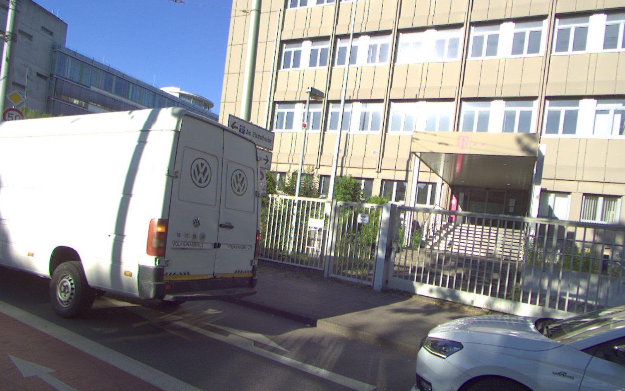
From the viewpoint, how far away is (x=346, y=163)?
29076 mm

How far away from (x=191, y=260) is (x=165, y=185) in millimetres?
915

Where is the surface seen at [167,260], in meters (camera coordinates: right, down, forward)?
(-1.61, 0.70, 4.54)

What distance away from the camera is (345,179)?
25.8 metres

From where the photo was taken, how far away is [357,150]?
29.0 metres

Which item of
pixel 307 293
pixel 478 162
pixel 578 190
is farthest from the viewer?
pixel 578 190

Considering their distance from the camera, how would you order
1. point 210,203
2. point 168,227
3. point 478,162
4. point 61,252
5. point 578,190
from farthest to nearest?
point 578,190
point 478,162
point 61,252
point 210,203
point 168,227

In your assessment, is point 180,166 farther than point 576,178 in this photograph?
No

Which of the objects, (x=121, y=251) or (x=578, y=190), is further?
(x=578, y=190)

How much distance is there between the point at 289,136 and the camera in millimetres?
31709

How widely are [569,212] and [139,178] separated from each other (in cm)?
2453

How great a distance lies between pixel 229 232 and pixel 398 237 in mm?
5318

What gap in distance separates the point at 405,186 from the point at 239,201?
2764 cm

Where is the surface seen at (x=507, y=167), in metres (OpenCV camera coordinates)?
(8.41, -1.17, 17.54)

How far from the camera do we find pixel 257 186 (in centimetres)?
592

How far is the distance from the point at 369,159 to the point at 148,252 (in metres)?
24.8

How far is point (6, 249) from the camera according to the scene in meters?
5.82

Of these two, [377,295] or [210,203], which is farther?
[377,295]

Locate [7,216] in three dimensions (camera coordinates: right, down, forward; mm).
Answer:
(-4312, 295, 5866)

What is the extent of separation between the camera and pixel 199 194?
16.2 feet

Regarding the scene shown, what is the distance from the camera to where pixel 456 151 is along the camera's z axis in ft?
53.1

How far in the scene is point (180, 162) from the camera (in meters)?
4.70

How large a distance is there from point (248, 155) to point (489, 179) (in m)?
18.7
